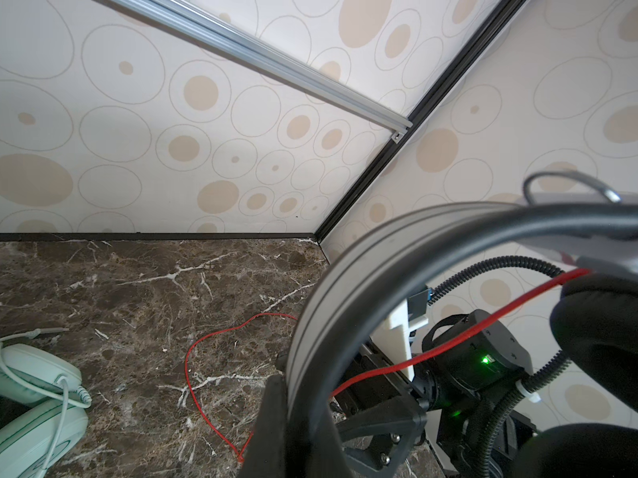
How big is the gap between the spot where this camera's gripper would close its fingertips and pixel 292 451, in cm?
3.0

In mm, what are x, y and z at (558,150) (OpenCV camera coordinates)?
(465, -162, 579)

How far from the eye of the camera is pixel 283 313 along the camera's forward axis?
0.663 meters

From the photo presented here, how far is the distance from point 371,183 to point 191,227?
0.547 metres

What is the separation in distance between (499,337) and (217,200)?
23.41 inches

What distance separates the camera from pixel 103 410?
0.364 meters

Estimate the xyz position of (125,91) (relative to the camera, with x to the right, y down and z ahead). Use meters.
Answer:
(-0.299, -0.212, 0.384)

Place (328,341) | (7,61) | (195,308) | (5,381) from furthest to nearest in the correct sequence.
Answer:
(195,308) → (7,61) → (5,381) → (328,341)

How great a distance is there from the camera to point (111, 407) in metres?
0.371

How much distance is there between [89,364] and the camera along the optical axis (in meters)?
0.384

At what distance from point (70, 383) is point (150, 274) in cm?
24.3

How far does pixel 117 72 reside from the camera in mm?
361

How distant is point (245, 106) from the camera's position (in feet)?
1.647

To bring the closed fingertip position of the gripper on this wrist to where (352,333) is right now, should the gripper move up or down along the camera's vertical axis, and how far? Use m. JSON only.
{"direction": "up", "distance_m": 0.031}

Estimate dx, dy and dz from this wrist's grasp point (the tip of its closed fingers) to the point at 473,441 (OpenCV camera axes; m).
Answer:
(0.157, 0.131, 0.182)

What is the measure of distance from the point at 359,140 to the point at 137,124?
0.521 metres

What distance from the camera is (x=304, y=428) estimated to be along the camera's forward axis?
64mm

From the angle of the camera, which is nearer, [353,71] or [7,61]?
[7,61]

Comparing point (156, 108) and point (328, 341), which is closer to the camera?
point (328, 341)

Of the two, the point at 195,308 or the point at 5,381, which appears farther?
the point at 195,308

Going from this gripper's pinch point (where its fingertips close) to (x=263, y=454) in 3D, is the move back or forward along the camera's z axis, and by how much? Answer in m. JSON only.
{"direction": "back", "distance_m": 0.032}

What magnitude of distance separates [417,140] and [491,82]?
18.4 cm

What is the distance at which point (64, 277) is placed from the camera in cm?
42.8

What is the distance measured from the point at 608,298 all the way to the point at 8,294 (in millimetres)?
653

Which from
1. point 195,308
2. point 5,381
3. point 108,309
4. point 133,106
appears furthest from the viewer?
point 195,308

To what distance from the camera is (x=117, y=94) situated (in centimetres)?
38.1

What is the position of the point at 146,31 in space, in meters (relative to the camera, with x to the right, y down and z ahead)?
(-0.238, -0.267, 0.346)
